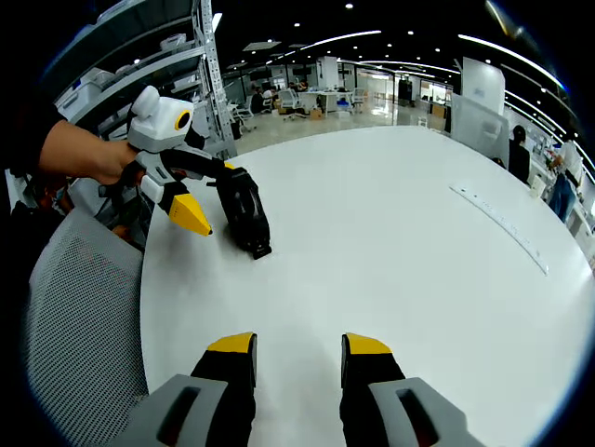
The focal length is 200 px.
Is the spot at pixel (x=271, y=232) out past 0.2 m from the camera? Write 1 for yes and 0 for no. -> 1
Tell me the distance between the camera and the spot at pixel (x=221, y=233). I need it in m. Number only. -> 0.265
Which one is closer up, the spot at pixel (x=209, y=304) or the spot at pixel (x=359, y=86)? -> spot at pixel (x=209, y=304)
